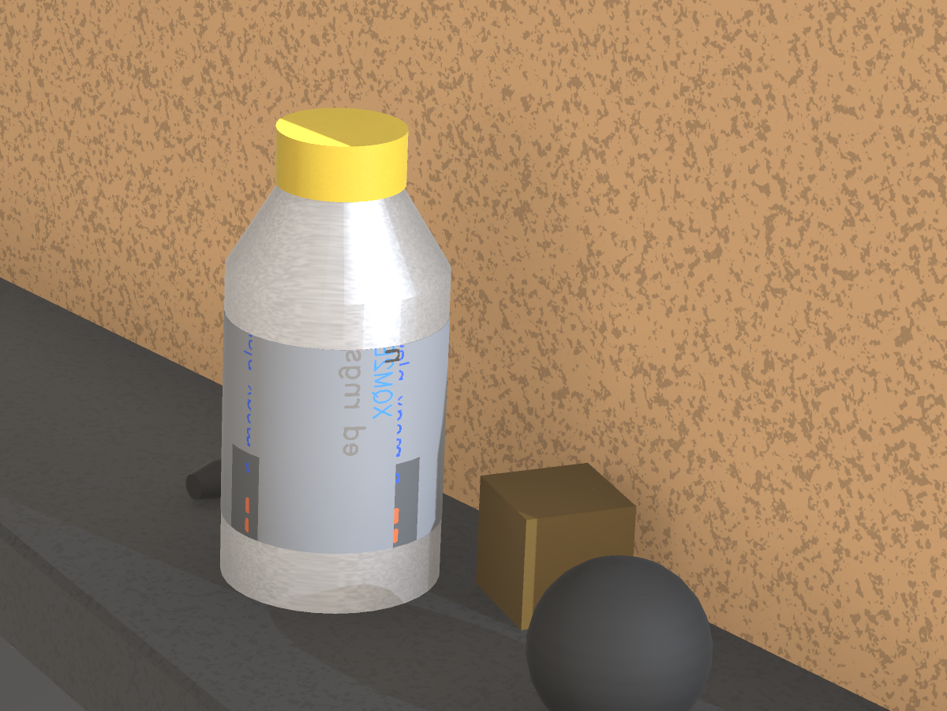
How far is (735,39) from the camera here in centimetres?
78.1

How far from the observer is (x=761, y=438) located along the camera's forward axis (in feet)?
2.63

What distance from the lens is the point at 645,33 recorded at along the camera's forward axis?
0.80 meters

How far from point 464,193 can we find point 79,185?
0.17m

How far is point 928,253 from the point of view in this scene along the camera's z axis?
29.54 inches

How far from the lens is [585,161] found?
82.7cm

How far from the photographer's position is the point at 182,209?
0.95 metres

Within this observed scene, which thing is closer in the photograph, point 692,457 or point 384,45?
point 692,457

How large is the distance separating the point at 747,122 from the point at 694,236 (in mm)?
33

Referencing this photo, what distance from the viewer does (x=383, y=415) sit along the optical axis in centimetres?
80.9

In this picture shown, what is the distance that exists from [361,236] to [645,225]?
0.07 meters

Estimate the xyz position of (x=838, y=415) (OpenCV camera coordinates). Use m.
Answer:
(0.080, 0.013, 0.780)

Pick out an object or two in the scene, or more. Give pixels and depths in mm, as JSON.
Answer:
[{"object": "cube", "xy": [545, 531], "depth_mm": 812}]

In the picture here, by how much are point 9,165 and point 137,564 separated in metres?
0.20

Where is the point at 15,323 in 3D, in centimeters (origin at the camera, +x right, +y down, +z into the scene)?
(-12.7, -0.9, 99.4)

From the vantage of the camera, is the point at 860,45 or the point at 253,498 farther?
the point at 253,498

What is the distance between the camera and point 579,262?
32.89 inches

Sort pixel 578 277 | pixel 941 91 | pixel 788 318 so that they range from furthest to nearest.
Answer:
1. pixel 578 277
2. pixel 788 318
3. pixel 941 91
